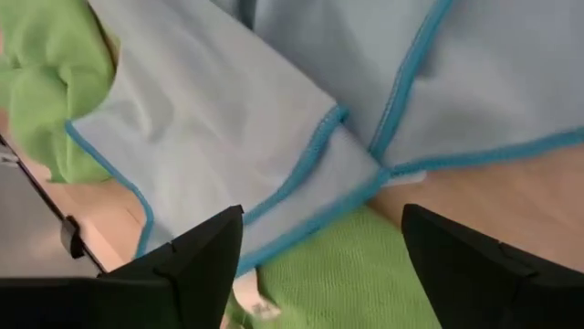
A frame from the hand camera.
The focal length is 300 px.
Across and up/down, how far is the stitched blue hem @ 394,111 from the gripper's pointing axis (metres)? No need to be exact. 0.03 m right and 0.03 m up
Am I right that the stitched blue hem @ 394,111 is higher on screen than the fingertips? yes
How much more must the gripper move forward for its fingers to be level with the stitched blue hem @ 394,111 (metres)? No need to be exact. approx. 0.03 m
